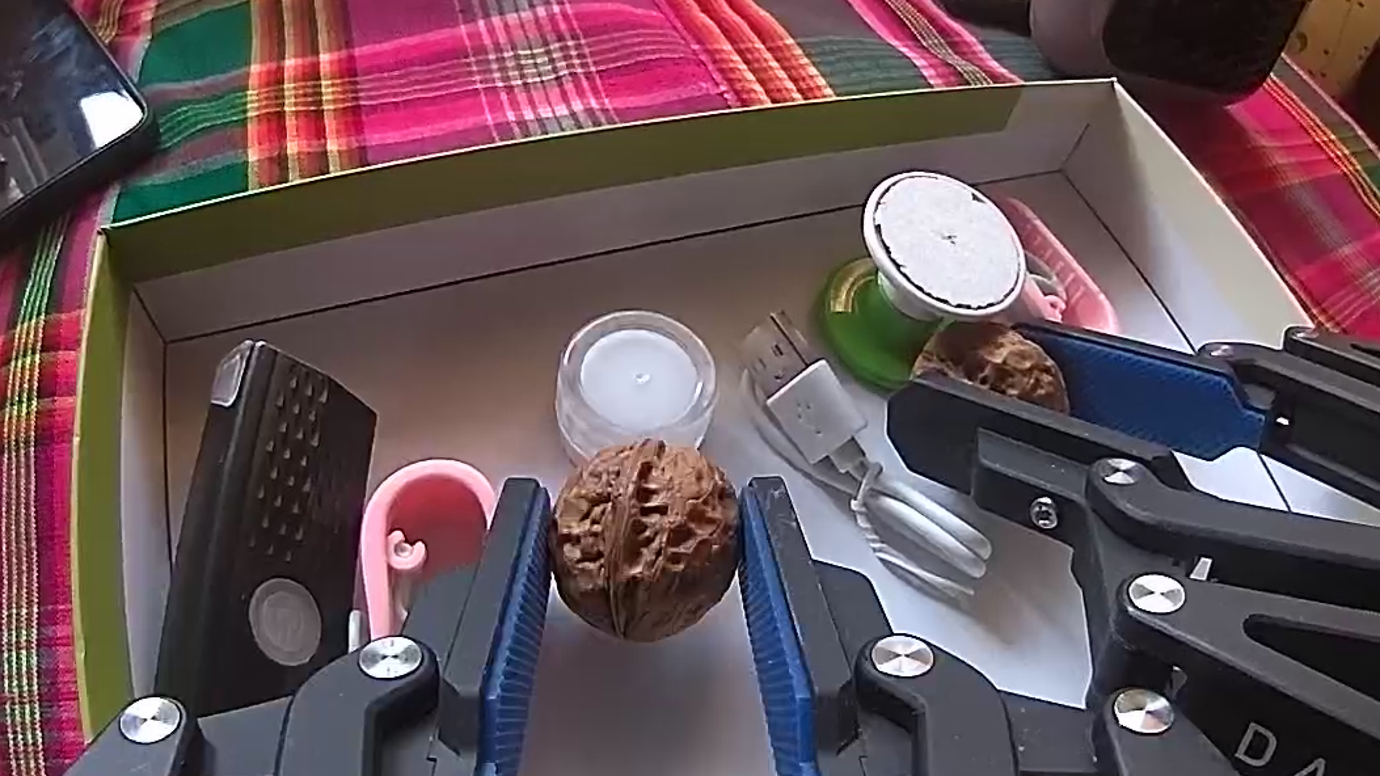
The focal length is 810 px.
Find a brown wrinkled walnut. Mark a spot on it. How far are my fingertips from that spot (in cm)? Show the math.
Where the fingertips would meet: at (641, 509), depth ~ 13.1 cm
Brown wrinkled walnut: at (645, 522), depth ~ 11.0 cm
Ahead = object depth - fingertip depth = 11.0 - 13.1 = -2.1 cm
Right of the fingertips ~ 0.1 cm
Down from the fingertips ~ -0.3 cm
Total distance = sqrt(ahead**2 + right**2 + down**2) = sqrt((-2.1)**2 + 0.1**2 + (-0.3)**2) = 2.1 cm
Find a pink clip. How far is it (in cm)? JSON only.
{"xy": [427, 517], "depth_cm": 11.7}
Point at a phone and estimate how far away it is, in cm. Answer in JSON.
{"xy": [12, 108], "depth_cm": 17.4}
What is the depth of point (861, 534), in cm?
14.0
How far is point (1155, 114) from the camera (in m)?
0.25
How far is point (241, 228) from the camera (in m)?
0.13
